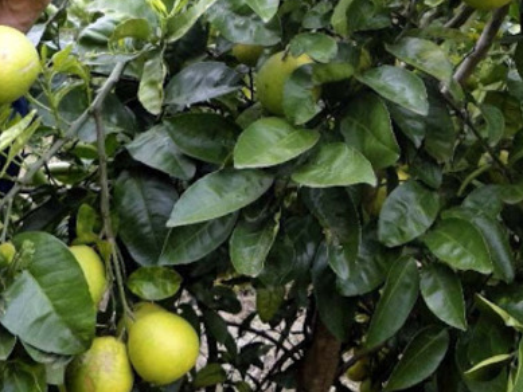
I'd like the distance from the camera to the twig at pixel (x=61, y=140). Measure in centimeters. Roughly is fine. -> 98 cm
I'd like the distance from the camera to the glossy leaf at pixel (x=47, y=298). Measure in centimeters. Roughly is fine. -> 87 cm
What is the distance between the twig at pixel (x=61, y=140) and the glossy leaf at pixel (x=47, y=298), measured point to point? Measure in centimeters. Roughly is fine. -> 16 cm
